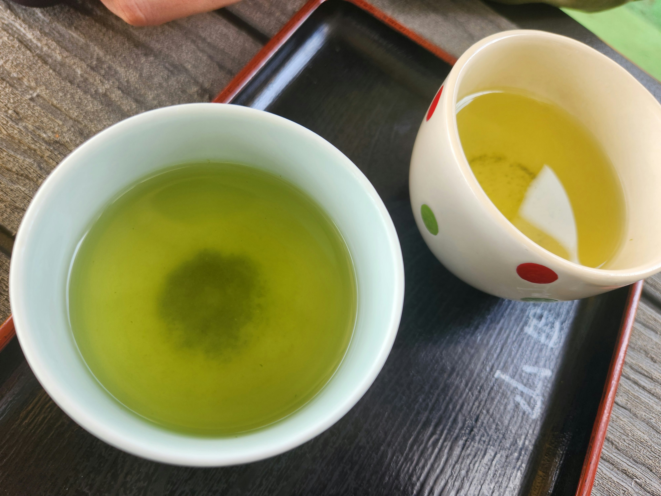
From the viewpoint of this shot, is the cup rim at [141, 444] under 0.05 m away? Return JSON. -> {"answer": false}
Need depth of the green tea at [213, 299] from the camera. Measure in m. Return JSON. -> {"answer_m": 0.168}
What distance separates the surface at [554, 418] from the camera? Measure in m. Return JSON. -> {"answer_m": 0.167}
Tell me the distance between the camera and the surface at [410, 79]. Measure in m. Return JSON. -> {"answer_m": 0.194}
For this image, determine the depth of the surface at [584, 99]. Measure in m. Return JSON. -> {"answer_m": 0.173}
